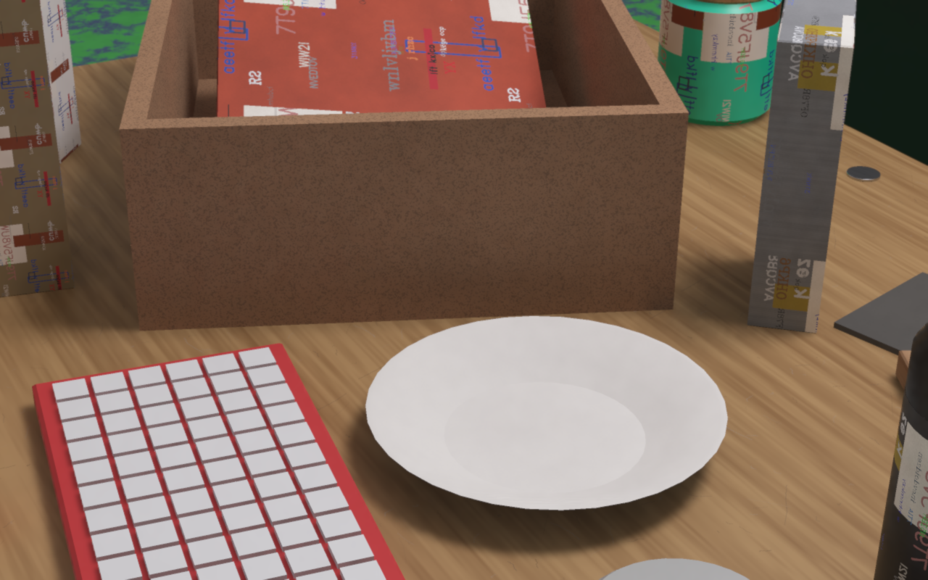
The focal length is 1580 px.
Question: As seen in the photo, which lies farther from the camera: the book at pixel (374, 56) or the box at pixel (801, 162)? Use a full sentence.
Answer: Between the box at pixel (801, 162) and the book at pixel (374, 56), the one that lies farther from the camera is the book.

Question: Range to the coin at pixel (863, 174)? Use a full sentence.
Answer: In this image, the depth of the coin at pixel (863, 174) is roughly 106.7 cm.

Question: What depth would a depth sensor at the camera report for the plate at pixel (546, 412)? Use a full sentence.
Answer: The camera is separated from the plate at pixel (546, 412) by 79.6 cm.

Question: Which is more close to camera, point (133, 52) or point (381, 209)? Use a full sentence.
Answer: Checking point (133, 52) against point (381, 209), the one with less depth is point (381, 209).

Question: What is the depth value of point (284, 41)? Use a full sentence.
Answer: In camera coordinates, point (284, 41) has a depth of 107.7 cm.

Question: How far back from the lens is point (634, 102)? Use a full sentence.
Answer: The camera is separated from point (634, 102) by 92.3 cm.

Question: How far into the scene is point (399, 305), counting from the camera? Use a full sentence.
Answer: The camera depth at point (399, 305) is 88.3 cm.

